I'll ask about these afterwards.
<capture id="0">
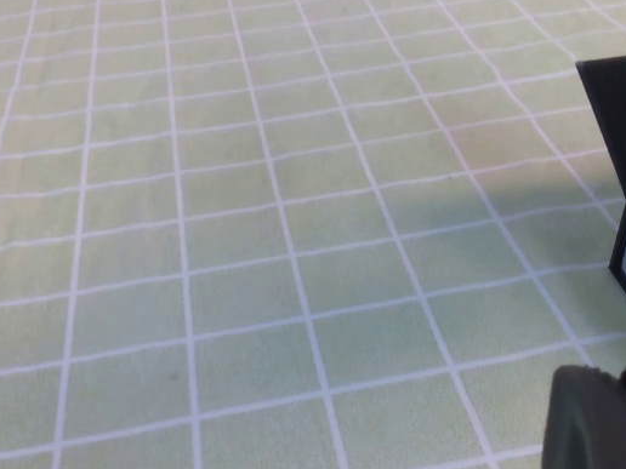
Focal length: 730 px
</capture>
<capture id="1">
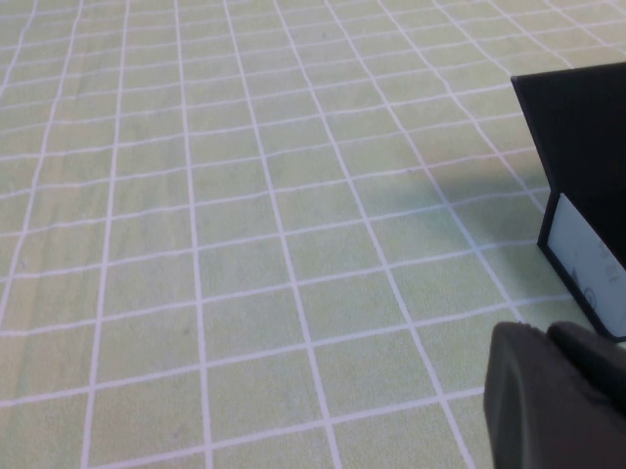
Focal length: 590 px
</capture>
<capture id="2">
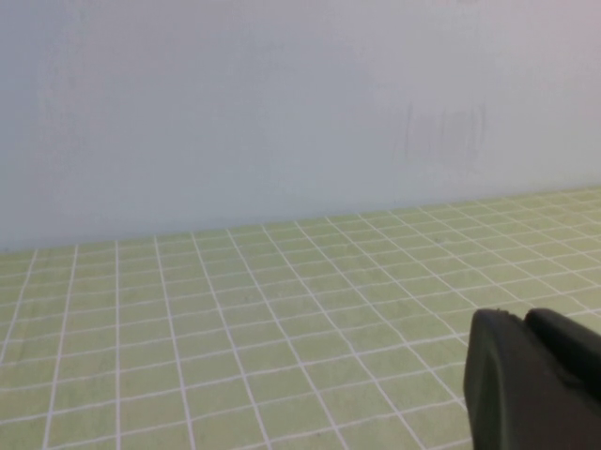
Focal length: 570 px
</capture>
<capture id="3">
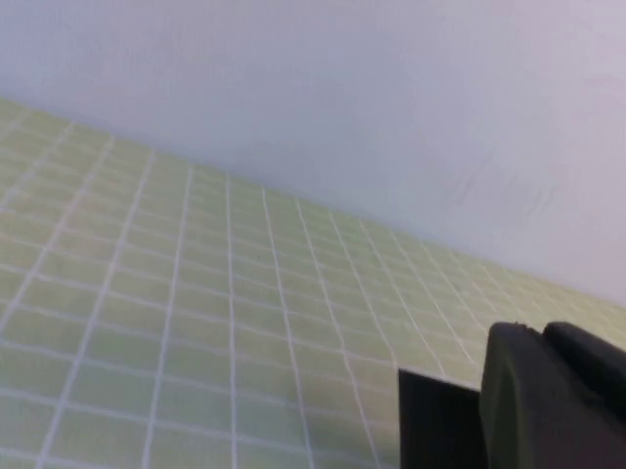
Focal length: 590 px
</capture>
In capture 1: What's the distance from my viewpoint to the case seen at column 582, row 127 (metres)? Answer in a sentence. Looking through the camera, the case seen at column 582, row 127 is about 0.266m away.
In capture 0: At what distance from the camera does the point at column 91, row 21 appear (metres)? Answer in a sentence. The distance between the camera and the point at column 91, row 21 comes out to 0.534m.
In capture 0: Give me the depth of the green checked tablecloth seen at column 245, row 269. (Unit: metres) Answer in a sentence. The green checked tablecloth seen at column 245, row 269 appears at a camera distance of 0.319m.
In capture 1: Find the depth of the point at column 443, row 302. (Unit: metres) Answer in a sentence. The distance from the camera to the point at column 443, row 302 is 0.280m.
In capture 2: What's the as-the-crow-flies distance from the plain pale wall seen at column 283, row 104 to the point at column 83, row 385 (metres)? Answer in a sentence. The point at column 83, row 385 lies at a distance from the plain pale wall seen at column 283, row 104 of about 0.404m.
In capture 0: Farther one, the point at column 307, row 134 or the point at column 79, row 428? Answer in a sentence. Of the point at column 307, row 134 and the point at column 79, row 428, the more remote from the camera is the point at column 307, row 134.
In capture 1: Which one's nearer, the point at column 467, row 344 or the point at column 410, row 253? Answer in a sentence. In the depth comparison of the point at column 467, row 344 and the point at column 410, row 253, the closer one is the point at column 467, row 344.
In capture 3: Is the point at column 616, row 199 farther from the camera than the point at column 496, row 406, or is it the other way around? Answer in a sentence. Of the point at column 616, row 199 and the point at column 496, row 406, the camera is farther from the point at column 616, row 199.
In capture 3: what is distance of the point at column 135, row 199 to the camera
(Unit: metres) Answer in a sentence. Relative to the camera, the point at column 135, row 199 sits at a depth of 0.575m.
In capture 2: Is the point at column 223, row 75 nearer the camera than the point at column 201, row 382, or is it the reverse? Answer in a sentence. Between the point at column 223, row 75 and the point at column 201, row 382, the one more in the foreground is the point at column 201, row 382.
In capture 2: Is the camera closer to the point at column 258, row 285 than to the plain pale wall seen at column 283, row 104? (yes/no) Yes.
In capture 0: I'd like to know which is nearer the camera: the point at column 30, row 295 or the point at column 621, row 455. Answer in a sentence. Between the point at column 30, row 295 and the point at column 621, row 455, the one that comes first in depth is the point at column 621, row 455.
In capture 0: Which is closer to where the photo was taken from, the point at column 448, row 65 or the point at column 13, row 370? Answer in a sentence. Of the two, the point at column 448, row 65 and the point at column 13, row 370, the one nearest the camera is the point at column 13, row 370.
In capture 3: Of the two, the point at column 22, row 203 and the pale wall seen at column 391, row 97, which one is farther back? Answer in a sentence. Of the point at column 22, row 203 and the pale wall seen at column 391, row 97, the one sitting further away is the pale wall seen at column 391, row 97.
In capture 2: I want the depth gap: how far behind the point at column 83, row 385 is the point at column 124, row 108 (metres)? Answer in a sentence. The distance from the camera to the point at column 124, row 108 exceeds that to the point at column 83, row 385 by 0.214m.
